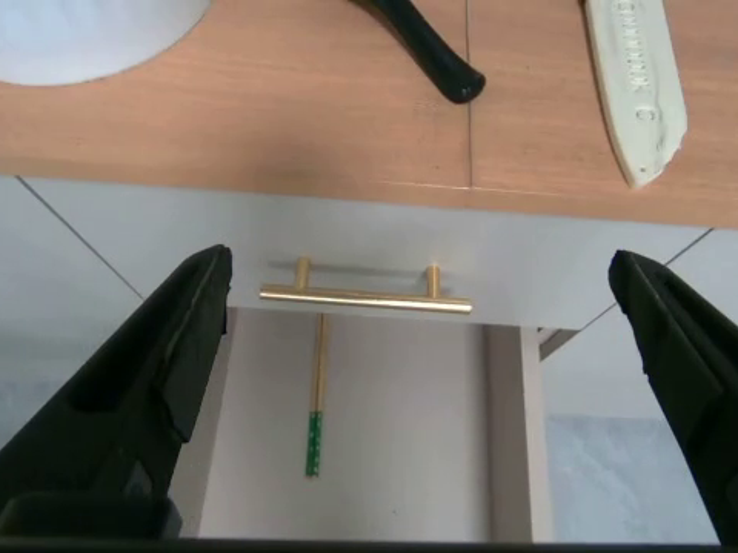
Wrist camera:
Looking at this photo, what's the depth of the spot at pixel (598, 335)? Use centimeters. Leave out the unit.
50.8
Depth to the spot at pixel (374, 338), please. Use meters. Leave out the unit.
0.635
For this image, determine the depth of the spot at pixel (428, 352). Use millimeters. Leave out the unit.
629
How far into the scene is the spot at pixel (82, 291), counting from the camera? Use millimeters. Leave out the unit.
435
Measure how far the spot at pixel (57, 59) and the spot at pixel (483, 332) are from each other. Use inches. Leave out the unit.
20.6
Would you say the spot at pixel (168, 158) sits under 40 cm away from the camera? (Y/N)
Y.
